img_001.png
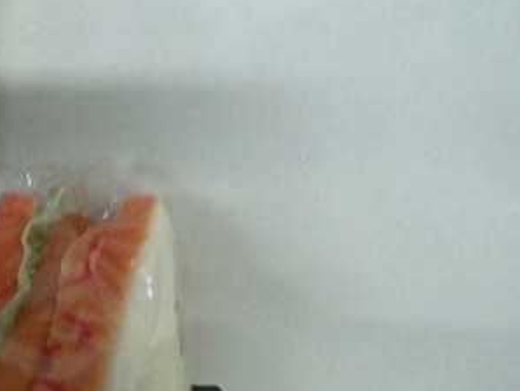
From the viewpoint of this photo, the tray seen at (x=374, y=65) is 0.209 m away.
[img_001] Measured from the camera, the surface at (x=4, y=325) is 0.166 m away.
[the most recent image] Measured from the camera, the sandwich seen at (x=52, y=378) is 0.156 m away.
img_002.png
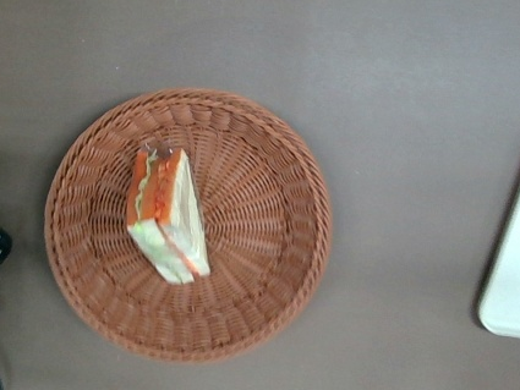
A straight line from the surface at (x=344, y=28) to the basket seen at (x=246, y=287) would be 0.302 m long.
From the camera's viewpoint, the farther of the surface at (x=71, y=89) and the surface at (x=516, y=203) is the surface at (x=516, y=203).
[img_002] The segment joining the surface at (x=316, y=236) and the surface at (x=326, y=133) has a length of 0.118 m.
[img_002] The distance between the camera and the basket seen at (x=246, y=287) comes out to 0.543 m.
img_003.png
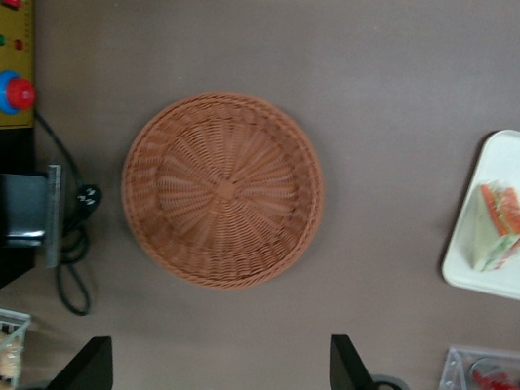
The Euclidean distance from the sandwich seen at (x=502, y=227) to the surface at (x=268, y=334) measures 0.405 m.
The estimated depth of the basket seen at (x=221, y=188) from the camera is 0.590 m.
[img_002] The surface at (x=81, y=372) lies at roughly 0.545 m from the camera.
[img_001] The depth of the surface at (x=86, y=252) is 0.186 m.
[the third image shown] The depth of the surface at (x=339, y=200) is 0.603 m.
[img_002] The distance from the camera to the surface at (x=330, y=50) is 0.522 m.
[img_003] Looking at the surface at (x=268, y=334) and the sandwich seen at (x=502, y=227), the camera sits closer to the sandwich seen at (x=502, y=227).
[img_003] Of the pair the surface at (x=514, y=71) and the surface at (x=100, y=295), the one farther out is the surface at (x=100, y=295).
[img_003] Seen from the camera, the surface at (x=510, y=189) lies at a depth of 0.584 m.
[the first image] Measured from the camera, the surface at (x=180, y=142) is 0.209 m away.
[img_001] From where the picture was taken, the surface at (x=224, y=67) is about 0.204 m away.
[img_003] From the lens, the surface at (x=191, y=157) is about 0.580 m away.
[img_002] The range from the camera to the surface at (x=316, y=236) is 0.508 m.
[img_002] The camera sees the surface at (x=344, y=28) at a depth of 0.520 m.
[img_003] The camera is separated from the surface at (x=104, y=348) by 0.138 m.
